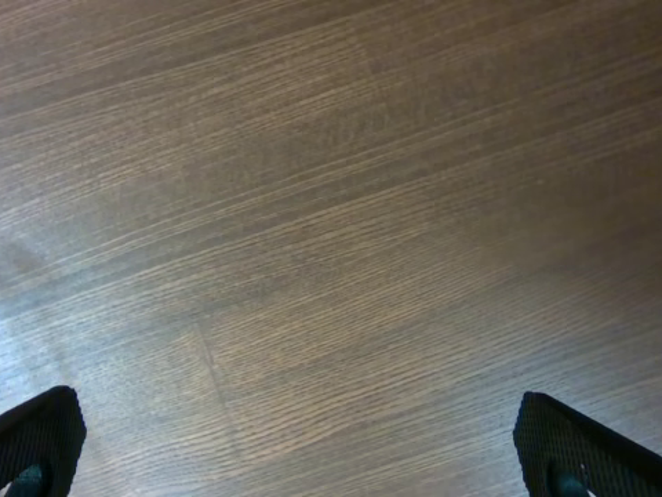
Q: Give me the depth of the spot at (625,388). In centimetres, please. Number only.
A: 31.0
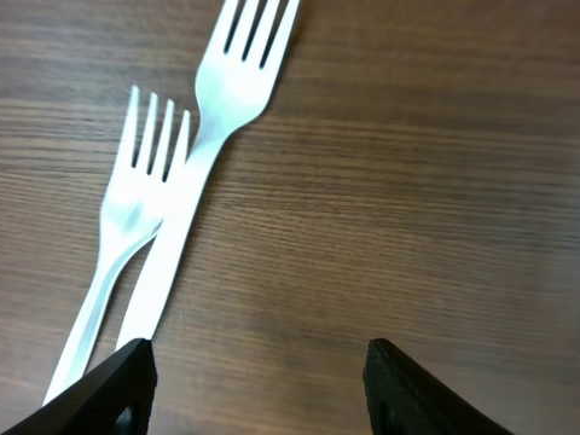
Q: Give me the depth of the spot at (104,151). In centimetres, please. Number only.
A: 14.8
